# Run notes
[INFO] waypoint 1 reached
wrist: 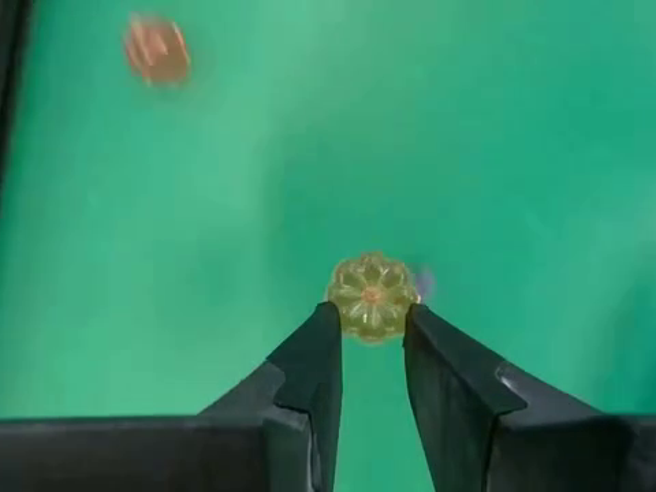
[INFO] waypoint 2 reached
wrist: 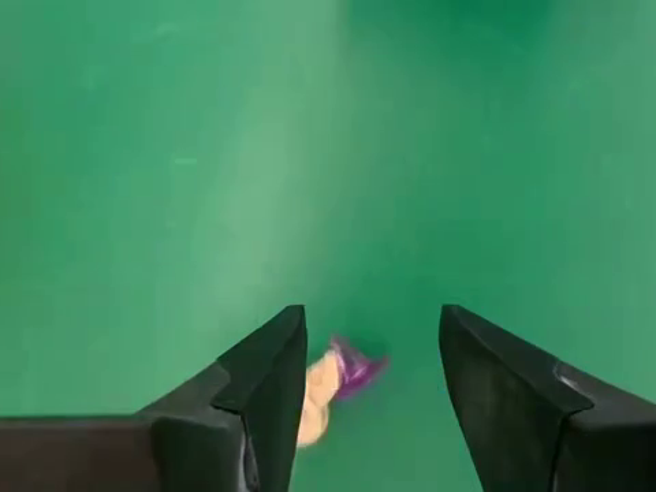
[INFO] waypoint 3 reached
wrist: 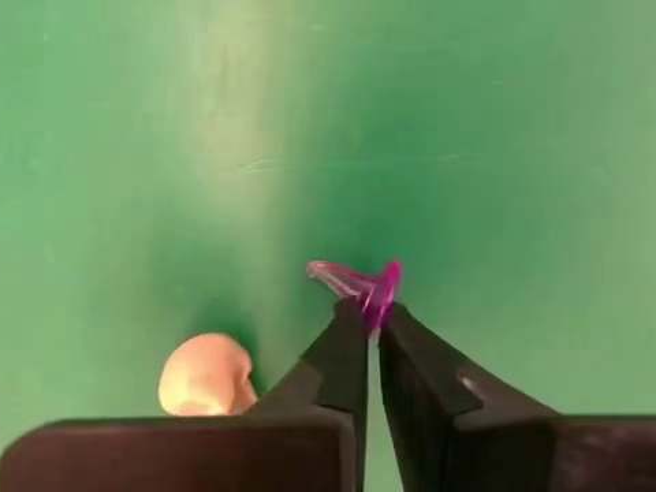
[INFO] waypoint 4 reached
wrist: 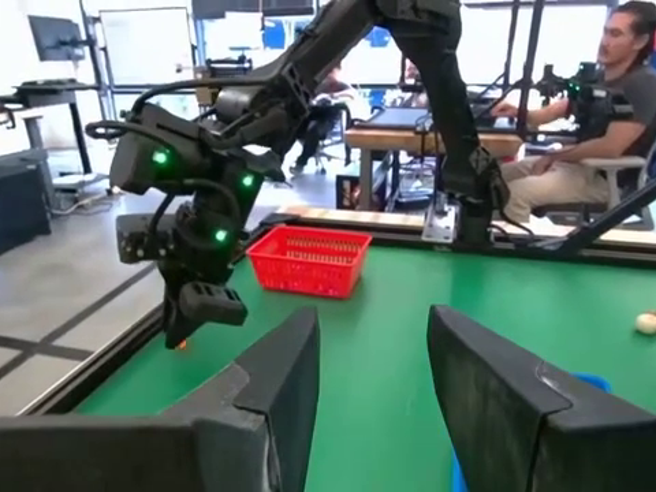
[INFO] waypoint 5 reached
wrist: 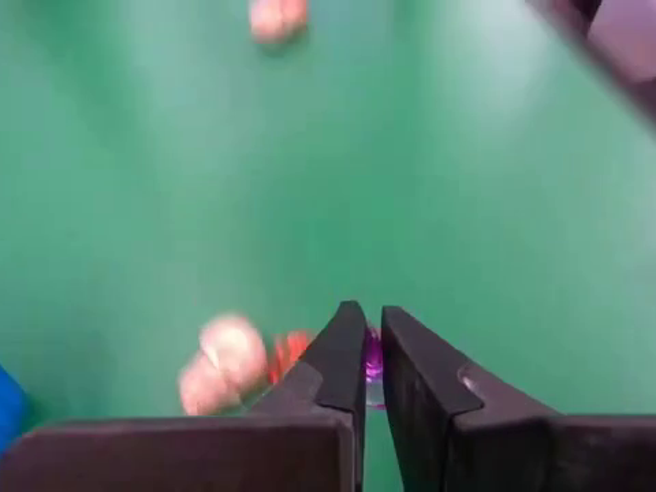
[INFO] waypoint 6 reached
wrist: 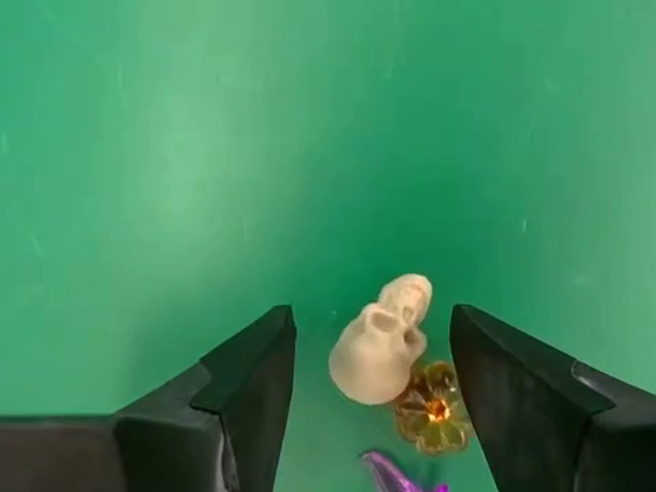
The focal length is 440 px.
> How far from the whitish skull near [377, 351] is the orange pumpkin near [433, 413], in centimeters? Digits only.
2.6
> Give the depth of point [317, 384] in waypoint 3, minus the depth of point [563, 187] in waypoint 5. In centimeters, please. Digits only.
-13.8
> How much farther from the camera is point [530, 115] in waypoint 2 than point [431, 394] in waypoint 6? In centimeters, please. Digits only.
5.9
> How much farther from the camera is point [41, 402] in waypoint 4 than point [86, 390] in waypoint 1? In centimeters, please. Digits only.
19.3
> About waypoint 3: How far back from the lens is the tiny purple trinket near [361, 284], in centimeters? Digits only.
10.4
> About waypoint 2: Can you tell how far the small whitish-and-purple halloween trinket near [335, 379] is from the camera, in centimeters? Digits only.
15.4
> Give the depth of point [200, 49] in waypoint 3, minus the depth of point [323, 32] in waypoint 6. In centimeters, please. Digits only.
-2.3
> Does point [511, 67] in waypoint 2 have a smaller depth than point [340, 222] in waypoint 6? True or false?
false
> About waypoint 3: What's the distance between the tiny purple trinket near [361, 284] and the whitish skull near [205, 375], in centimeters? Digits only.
4.0
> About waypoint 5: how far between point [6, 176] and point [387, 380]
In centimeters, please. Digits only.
23.7
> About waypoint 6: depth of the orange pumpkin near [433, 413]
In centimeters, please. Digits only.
11.5
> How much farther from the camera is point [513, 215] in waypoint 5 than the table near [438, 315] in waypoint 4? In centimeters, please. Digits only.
9.7
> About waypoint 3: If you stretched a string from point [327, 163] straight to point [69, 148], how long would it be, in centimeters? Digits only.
5.7
